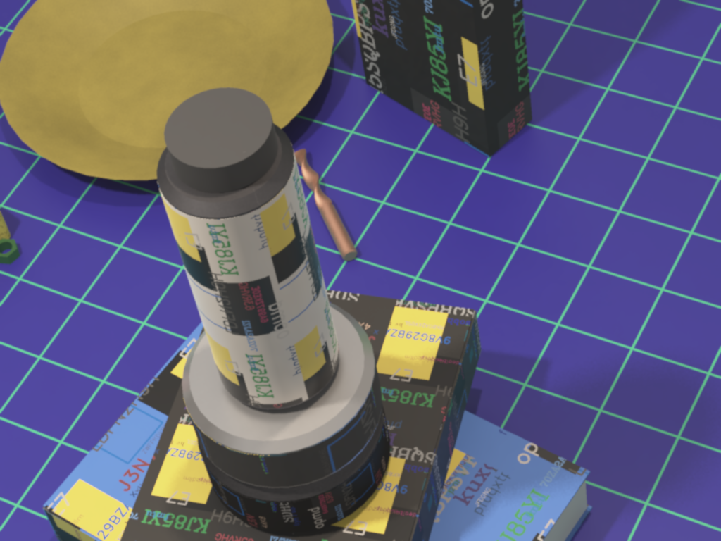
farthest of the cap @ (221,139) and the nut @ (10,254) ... nut
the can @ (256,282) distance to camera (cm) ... 72
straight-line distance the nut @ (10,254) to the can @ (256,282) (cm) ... 36
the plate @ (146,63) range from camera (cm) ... 113
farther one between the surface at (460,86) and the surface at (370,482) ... surface at (460,86)
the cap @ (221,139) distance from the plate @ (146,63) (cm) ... 45
